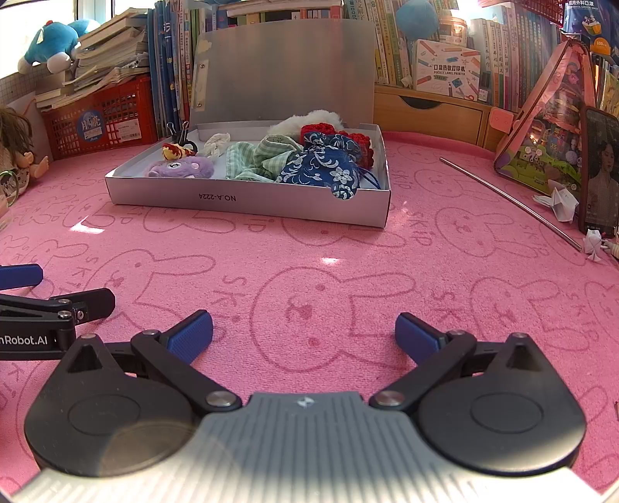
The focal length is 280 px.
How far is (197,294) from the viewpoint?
176mm

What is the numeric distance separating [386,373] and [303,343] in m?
0.047

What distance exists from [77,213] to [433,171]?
0.456m

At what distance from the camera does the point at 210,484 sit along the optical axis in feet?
0.105

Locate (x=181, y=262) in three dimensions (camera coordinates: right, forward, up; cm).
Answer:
(-9.3, 20.1, -1.2)

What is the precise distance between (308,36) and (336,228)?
354 mm

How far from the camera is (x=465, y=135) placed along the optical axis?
1.390 feet

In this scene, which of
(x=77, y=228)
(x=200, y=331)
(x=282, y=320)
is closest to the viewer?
(x=200, y=331)

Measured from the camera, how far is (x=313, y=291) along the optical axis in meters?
0.181

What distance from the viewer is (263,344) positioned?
0.148m

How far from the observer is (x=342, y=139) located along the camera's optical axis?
27.5 cm

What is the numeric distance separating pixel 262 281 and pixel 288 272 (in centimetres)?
1.9

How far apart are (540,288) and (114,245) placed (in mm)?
364

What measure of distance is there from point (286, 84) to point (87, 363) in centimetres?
46.1

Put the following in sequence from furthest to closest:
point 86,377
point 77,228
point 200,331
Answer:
1. point 77,228
2. point 200,331
3. point 86,377

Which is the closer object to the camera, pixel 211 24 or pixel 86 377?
pixel 86 377

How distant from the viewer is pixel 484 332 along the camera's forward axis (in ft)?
0.486

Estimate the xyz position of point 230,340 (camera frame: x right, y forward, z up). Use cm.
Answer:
(-4.1, 14.9, -5.2)

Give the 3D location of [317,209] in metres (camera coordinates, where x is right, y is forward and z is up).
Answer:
(0.009, 0.237, 0.030)

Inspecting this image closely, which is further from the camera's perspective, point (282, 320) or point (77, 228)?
point (77, 228)

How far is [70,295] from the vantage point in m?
0.124

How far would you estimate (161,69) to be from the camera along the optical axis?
41.9cm
